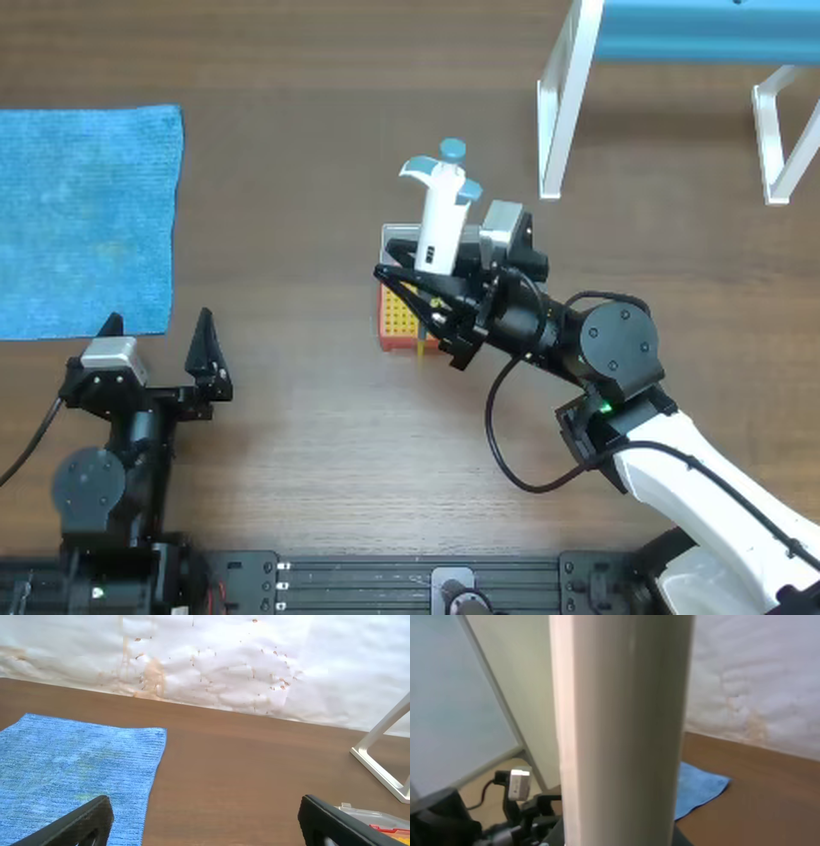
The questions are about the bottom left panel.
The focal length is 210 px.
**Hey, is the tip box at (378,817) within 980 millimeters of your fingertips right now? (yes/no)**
Yes.

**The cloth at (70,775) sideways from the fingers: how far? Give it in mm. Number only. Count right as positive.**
-211

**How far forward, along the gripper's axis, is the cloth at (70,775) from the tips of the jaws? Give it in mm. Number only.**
170

